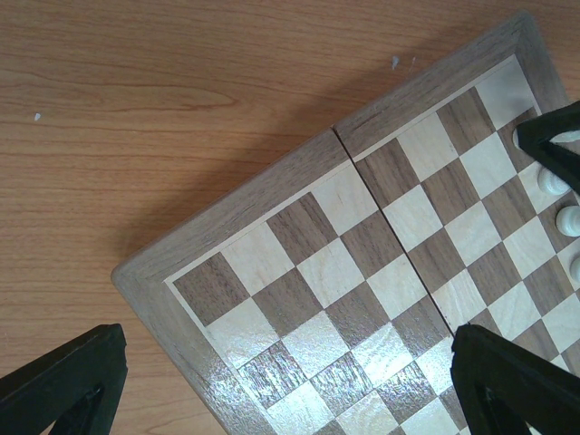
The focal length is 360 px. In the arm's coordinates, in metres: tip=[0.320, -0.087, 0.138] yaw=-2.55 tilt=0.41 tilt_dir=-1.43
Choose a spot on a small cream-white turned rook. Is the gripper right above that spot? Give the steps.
Small cream-white turned rook: at (550, 185)
Spot straight below the gripper: (253, 270)
Gap right in the picture ≈ 0.184 m
Gap up in the picture ≈ 0.048 m
Picture right, in the arm's axes = (cos(yaw), sin(yaw)) = (cos(-2.55), sin(-2.55)) = (-0.830, -0.558)
Picture up, in the arm's axes = (-sin(yaw), cos(yaw)) = (0.558, -0.830)
Move = gap right × picture right + gap up × picture up = 0.184 × (-0.830, -0.558) + 0.048 × (0.558, -0.830) = (-0.126, -0.143) m
Target = tip + move = (0.320, -0.087) + (-0.126, -0.143) = (0.194, -0.230) m
Distance to move = √((-0.126)² + (-0.143)²) = 0.191 m
Lined up (within 0.02 m)? 0.191 ≥ 0.02, so no
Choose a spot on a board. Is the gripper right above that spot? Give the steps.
Board: at (306, 303)
Spot straight below the gripper: (253, 270)
Gap right in the picture ≈ 0.030 m
Gap up in the picture ≈ -0.019 m
Picture right, in the arm's axes = (cos(yaw), sin(yaw)) = (cos(-2.55), sin(-2.55)) = (-0.830, -0.558)
Picture up, in the arm's axes = (-sin(yaw), cos(yaw)) = (0.558, -0.830)
Move = gap right × picture right + gap up × picture up = 0.030 × (-0.830, -0.558) + (-0.019) × (0.558, -0.830) = (-0.036, -0.001) m
Target = tip + move = (0.320, -0.087) + (-0.036, -0.001) = (0.284, -0.088) m
Distance to move = √((-0.036)² + (-0.001)²) = 0.036 m
Lined up (within 0.02 m)? 0.036 ≥ 0.02, so no
